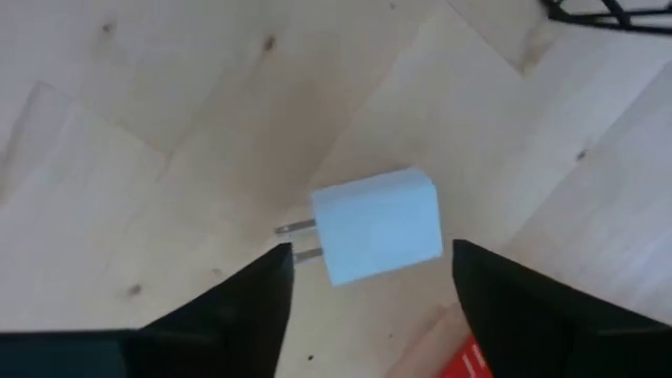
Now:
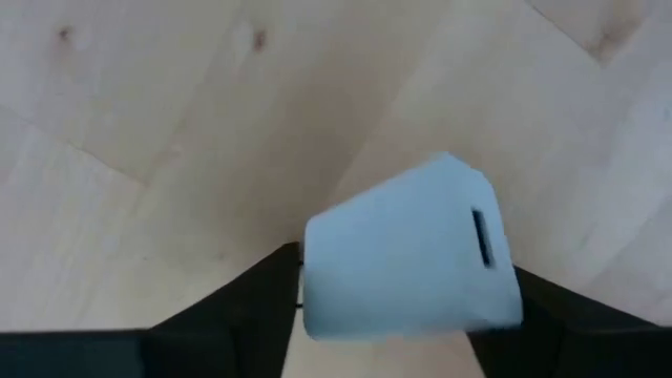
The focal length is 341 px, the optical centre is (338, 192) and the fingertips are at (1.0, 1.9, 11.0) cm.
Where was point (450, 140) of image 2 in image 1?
[408, 131]
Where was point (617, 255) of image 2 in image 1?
[525, 223]
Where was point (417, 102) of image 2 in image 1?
[386, 100]
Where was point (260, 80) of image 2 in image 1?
[268, 76]
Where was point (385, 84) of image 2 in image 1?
[363, 85]
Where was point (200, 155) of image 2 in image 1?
[214, 136]
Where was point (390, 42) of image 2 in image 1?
[370, 53]
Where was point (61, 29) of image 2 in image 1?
[104, 25]
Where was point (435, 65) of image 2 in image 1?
[402, 72]
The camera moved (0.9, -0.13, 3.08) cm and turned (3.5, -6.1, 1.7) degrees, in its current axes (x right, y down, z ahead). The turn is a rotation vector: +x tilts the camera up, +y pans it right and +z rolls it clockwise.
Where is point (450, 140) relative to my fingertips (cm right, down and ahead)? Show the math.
Same point in image 1: (408, 131)
Lens distortion: small
Corrected for the turn = (408, 131) rotated by (-3.5, 6.1, -1.7) degrees = (444, 148)
Shift in y = 148 - 140 = 8 px, too small to triangulate
Depth by eye: about 10.4 cm
Right of the camera = (x - centre x) * depth / focal length = (450 - 338) * 10.4 / 341 = 3.4 cm
Down from the camera = (y - centre y) * depth / focal length = (140 - 192) * 10.4 / 341 = -1.6 cm
Offset = (right, down, depth) - fingertips = (3.4, -1.6, 10.4) - (1.0, 1.9, 11.0) = (2.4, -3.5, -0.6) cm
Is that point where the fingertips would close? no
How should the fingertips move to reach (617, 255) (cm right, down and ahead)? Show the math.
Same point in image 1: (525, 223)
Lens distortion: small
Corrected for the turn = (525, 223) rotated by (-3.5, 6.1, -1.7) degrees = (578, 240)
Shift in x = 578 - 617 = -39 px
Pixels from centre = 578 - 338 = 240 px
Depth = (focal length * move right - pixels from centre * move ahead) / shift = (341 * 0.9 - 240 * 3.08) / (-39) = (306.9 - 739.2) / (-39) = -432.3 / (-39) = 11.1 cm
Right of the camera = (x - centre x) * depth / focal length = (617 - 338) * 11.1 / 341 = 9.1 cm
Down from the camera = (y - centre y) * depth / focal length = (255 - 192) * 11.1 / 341 = 2.1 cm
Offset = (right, down, depth) - fingertips = (9.1, 2.1, 11.1) - (1.0, 1.9, 11.0) = (8.1, 0.2, 0.1) cm
Is that point where the fingertips would close? no
